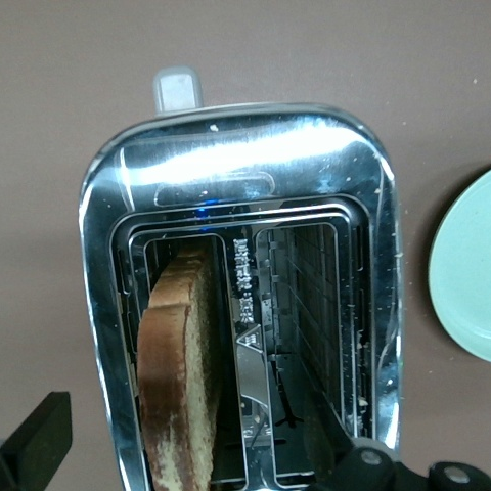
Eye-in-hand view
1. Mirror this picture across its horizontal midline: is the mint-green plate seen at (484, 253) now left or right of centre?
right
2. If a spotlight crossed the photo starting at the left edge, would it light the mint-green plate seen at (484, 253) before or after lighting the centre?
after
